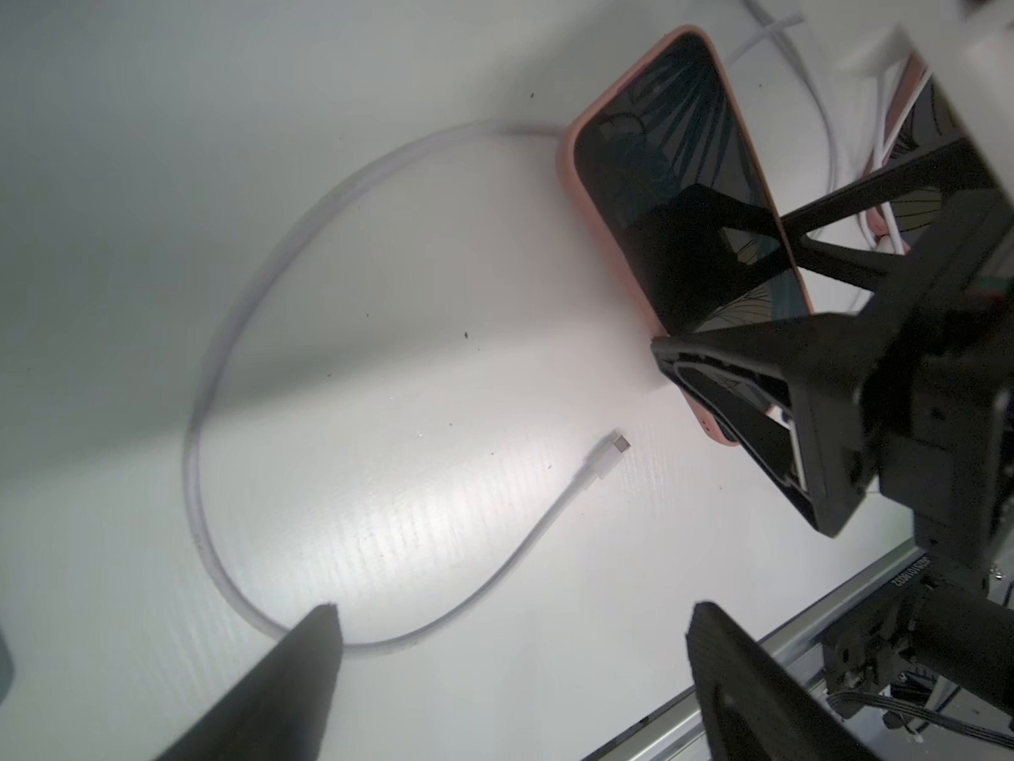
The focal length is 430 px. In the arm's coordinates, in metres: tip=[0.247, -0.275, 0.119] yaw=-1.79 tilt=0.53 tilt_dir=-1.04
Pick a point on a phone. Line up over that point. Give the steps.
Phone: pixel (676, 184)
Where the gripper would land: (422, 473)
Gap right in the picture ≈ 0.098 m
Gap up in the picture ≈ 0.114 m
Picture right, in the arm's axes = (cos(yaw), sin(yaw)) = (cos(-1.79), sin(-1.79)) = (-0.217, -0.976)
Picture up, in the arm's axes = (-sin(yaw), cos(yaw)) = (0.976, -0.217)
Move = gap right × picture right + gap up × picture up = 0.098 × (-0.217, -0.976) + 0.114 × (0.976, -0.217) = (0.090, -0.120) m
Goal = tip + move = (0.247, -0.275) + (0.090, -0.120) = (0.337, -0.395) m
Length of the move = √(0.090² + (-0.120)²) = 0.150 m
Lined up to begin with (within 0.02 m)? 0.150 ≥ 0.02, so no
